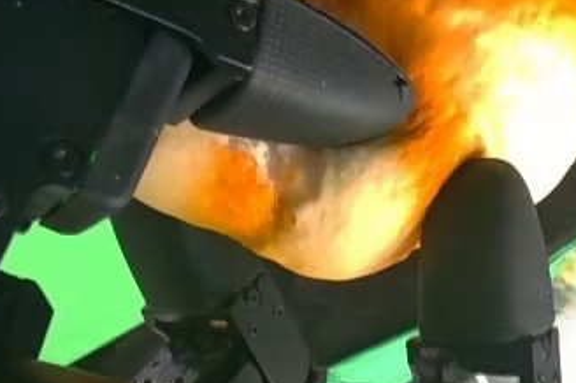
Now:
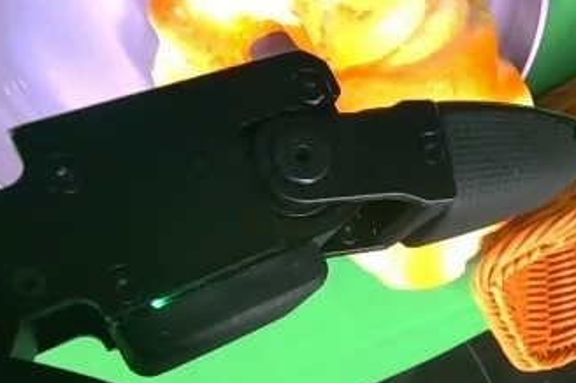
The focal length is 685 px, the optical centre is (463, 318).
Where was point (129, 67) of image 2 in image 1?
out of view
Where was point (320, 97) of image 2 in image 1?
moved
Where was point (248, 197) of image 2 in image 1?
moved
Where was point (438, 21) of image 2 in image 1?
out of view
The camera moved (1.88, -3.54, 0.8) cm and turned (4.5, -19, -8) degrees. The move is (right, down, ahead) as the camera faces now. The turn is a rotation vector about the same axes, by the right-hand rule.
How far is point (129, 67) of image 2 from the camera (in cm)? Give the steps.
In image 1: out of view, so can't triangulate
Estimated depth ~ 21.9 cm
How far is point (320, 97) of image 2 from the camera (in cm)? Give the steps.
In image 1: it moved, so can't triangulate
Estimated depth ~ 8.2 cm
